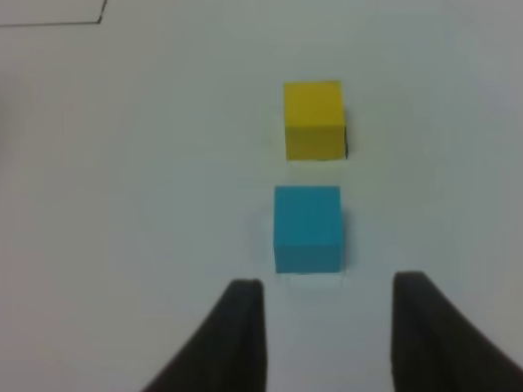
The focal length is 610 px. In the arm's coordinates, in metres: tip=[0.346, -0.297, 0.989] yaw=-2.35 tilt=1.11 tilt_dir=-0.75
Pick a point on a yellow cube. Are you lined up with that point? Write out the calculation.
Yellow cube: at (312, 119)
Going straight down, the gripper lands: below the image
Gap right in the image ≈ 0.004 m
Gap up in the image ≈ 0.230 m
Image right, in the arm's axes = (cos(yaw), sin(yaw)) = (cos(-2.35), sin(-2.35)) = (-0.703, -0.711)
Image up, in the arm's axes = (-sin(yaw), cos(yaw)) = (0.711, -0.703)
Move = gap right × image right + gap up × image up = 0.004 × (-0.703, -0.711) + 0.230 × (0.711, -0.703) = (0.161, -0.165) m
New position = tip + move = (0.346, -0.297) + (0.161, -0.165) = (0.507, -0.462) m
Length of the move = √(0.161² + (-0.165)²) = 0.231 m
Lined up (within 0.02 m)? 0.231 ≥ 0.02, so no
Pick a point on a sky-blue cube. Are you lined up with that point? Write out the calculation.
Sky-blue cube: at (308, 228)
Going straight down, the gripper lands: below the image
Gap right in the image ≈ -0.001 m
Gap up in the image ≈ 0.147 m
Image right, in the arm's axes = (cos(yaw), sin(yaw)) = (cos(-2.35), sin(-2.35)) = (-0.703, -0.711)
Image up, in the arm's axes = (-sin(yaw), cos(yaw)) = (0.711, -0.703)
Move = gap right × image right + gap up × image up = -0.001 × (-0.703, -0.711) + 0.147 × (0.711, -0.703) = (0.105, -0.103) m
New position = tip + move = (0.346, -0.297) + (0.105, -0.103) = (0.451, -0.400) m
Length of the move = √(0.105² + (-0.103)²) = 0.147 m
Lined up (within 0.02 m)? 0.147 ≥ 0.02, so no
